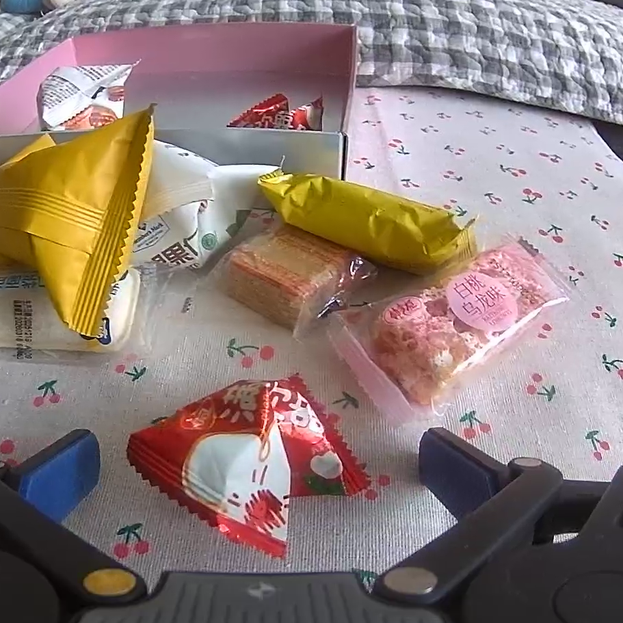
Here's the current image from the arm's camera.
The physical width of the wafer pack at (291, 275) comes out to 4.4cm.
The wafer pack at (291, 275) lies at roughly 18.7cm from the camera.
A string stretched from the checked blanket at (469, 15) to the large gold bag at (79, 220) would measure 39.3cm.
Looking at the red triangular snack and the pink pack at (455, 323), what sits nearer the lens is the red triangular snack.
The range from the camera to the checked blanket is 36.0cm.
